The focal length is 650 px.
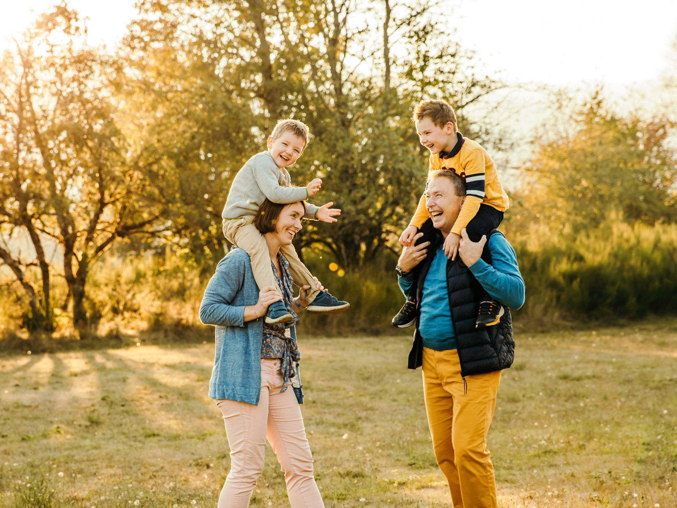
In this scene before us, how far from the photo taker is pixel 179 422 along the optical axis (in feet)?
22.7

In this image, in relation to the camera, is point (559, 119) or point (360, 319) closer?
point (360, 319)

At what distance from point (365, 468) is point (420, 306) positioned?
8.36 feet

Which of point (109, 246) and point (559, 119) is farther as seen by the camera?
point (559, 119)

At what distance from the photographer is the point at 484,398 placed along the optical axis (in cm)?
291

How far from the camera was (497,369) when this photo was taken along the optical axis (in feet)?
9.63

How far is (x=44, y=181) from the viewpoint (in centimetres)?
1247

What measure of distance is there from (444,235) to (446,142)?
532 millimetres

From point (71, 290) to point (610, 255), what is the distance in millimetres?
12849

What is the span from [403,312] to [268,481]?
2.35 meters

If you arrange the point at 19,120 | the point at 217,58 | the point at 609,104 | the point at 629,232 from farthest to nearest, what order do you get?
the point at 609,104 > the point at 629,232 > the point at 217,58 > the point at 19,120

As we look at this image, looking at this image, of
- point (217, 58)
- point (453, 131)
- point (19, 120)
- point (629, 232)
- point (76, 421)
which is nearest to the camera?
point (453, 131)

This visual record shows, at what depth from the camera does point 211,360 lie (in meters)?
10.7

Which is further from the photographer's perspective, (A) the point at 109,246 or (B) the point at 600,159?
(B) the point at 600,159

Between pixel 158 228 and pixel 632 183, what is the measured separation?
692 inches

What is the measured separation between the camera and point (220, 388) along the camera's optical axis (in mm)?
2810

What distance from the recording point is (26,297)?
509 inches

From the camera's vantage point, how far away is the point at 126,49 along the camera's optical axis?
14.7m

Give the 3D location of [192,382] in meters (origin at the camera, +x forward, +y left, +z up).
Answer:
(8.87, 1.98, -1.75)

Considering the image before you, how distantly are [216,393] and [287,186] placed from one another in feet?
3.32

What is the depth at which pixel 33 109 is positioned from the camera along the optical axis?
12.5 meters

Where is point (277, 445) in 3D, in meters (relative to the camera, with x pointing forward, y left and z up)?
(2.97, 0.28, -0.87)

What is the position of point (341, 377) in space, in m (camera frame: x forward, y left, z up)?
(9.38, -0.04, -1.78)
